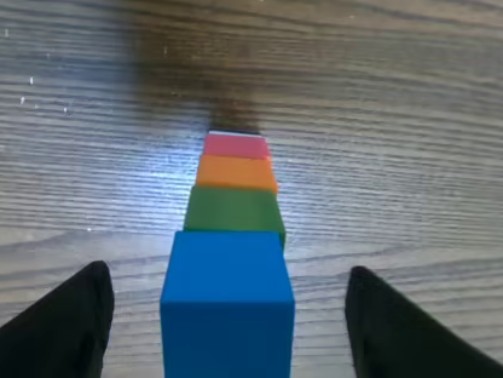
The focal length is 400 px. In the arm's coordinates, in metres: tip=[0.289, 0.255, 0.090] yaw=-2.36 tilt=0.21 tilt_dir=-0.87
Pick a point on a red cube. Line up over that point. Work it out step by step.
Red cube: pixel (237, 144)
Going straight down, the gripper lands at: (227, 285)
Offset right in the image ~ 0.003 m
Offset up in the image ~ 0.021 m
Image right, in the arm's axes = (cos(yaw), sin(yaw)) = (cos(-2.36), sin(-2.36)) = (-0.710, -0.704)
Image up, in the arm's axes = (-sin(yaw), cos(yaw)) = (0.704, -0.710)
Move = offset right * image right + offset up * image up = 0.003 * (-0.710, -0.704) + 0.021 * (0.704, -0.710) = (0.013, -0.017) m
New position = tip + move = (0.289, 0.255) + (0.013, -0.017) = (0.302, 0.238) m
Distance to move = sqrt(0.013**2 + (-0.017)**2) = 0.021 m
Lined up already (within 0.02 m)? 0.021 >= 0.02, so no
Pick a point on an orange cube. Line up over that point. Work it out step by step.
Orange cube: pixel (237, 170)
Going straight down, the gripper lands at: (227, 285)
Offset right in the image ~ 0.003 m
Offset up in the image ~ 0.018 m
Image right, in the arm's axes = (cos(yaw), sin(yaw)) = (cos(-2.36), sin(-2.36)) = (-0.710, -0.704)
Image up, in the arm's axes = (-sin(yaw), cos(yaw)) = (0.704, -0.710)
Move = offset right * image right + offset up * image up = 0.003 * (-0.710, -0.704) + 0.018 * (0.704, -0.710) = (0.011, -0.015) m
New position = tip + move = (0.289, 0.255) + (0.011, -0.015) = (0.300, 0.240) m
Distance to move = sqrt(0.011**2 + (-0.015)**2) = 0.019 m
Lined up already (within 0.02 m)? 0.019 < 0.02, so yes
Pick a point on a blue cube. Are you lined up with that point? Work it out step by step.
Blue cube: pixel (227, 313)
Going straight down, the gripper lands at: (227, 285)
Offset right in the image ~ -0.001 m
Offset up in the image ~ 0.009 m (measured in the arm's xy plane; from this camera angle, the point appears below the landing spot)
Image right, in the arm's axes = (cos(yaw), sin(yaw)) = (cos(-2.36), sin(-2.36)) = (-0.710, -0.704)
Image up, in the arm's axes = (-sin(yaw), cos(yaw)) = (0.704, -0.710)
Move = offset right * image right + offset up * image up = -0.001 * (-0.710, -0.704) + 0.009 * (0.704, -0.710) = (0.007, -0.006) m
New position = tip + move = (0.289, 0.255) + (0.007, -0.006) = (0.296, 0.249) m
Distance to move = sqrt(0.007**2 + (-0.006)**2) = 0.009 m
Lined up (within 0.02 m)? 0.009 < 0.02, so yes
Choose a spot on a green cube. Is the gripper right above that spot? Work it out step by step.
Green cube: pixel (233, 208)
Going straight down, the gripper lands at: (227, 285)
Offset right in the image ~ 0.001 m
Offset up in the image ~ 0.015 m
Image right, in the arm's axes = (cos(yaw), sin(yaw)) = (cos(-2.36), sin(-2.36)) = (-0.710, -0.704)
Image up, in the arm's axes = (-sin(yaw), cos(yaw)) = (0.704, -0.710)
Move = offset right * image right + offset up * image up = 0.001 * (-0.710, -0.704) + 0.015 * (0.704, -0.710) = (0.010, -0.011) m
New position = tip + move = (0.289, 0.255) + (0.010, -0.011) = (0.299, 0.244) m
Distance to move = sqrt(0.010**2 + (-0.011)**2) = 0.015 m
Lined up (within 0.02 m)? 0.015 < 0.02, so yes
